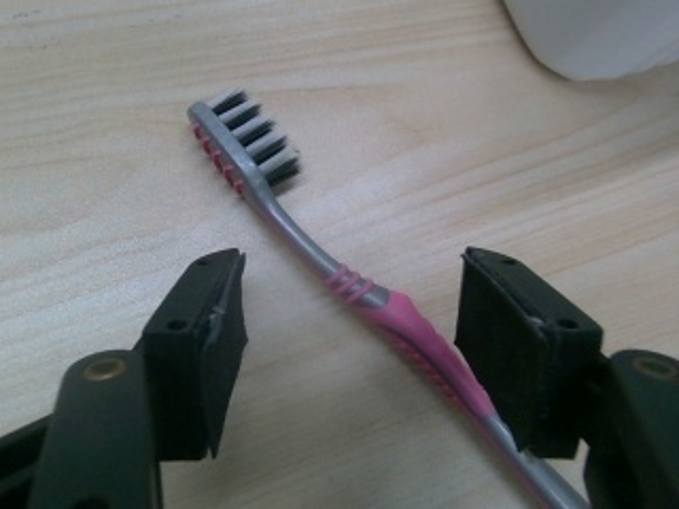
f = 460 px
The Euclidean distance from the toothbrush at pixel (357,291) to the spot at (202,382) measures 5.4 cm.
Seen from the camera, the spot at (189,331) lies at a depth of 6.6 cm.
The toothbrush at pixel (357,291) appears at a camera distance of 11.5 cm.
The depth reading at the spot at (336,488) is 11.4 cm.
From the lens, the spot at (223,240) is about 12.0 cm away.
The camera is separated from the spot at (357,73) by 13.9 cm.
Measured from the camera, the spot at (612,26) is 12.9 cm away.
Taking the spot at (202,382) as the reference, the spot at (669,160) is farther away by 9.0 cm.
